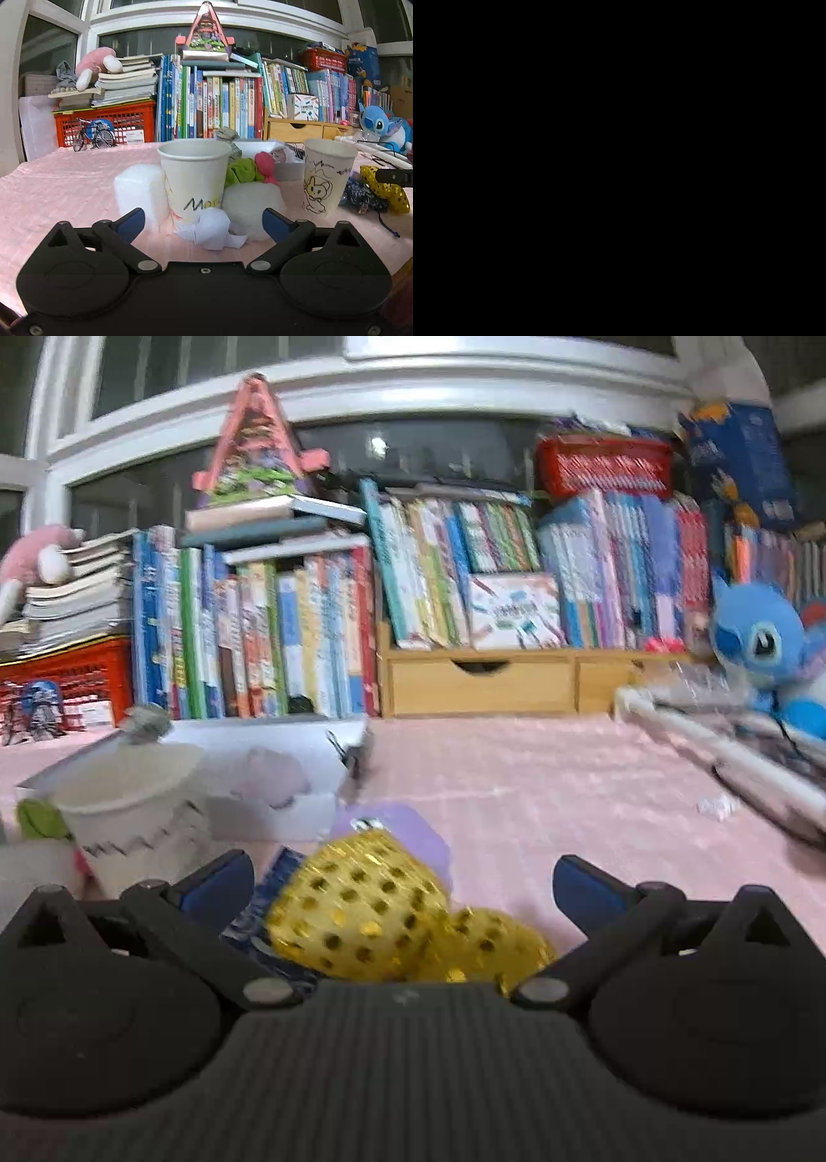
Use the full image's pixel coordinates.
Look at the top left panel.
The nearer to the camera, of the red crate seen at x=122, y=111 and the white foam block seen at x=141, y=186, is the white foam block.
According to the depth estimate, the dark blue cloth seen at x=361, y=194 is 20 cm from the camera.
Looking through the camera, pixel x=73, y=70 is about 62 cm away.
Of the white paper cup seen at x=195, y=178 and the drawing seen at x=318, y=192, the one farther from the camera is the drawing.
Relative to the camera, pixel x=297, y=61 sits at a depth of 78 cm.
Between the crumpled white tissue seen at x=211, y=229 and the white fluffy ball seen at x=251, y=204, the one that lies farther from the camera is the white fluffy ball.
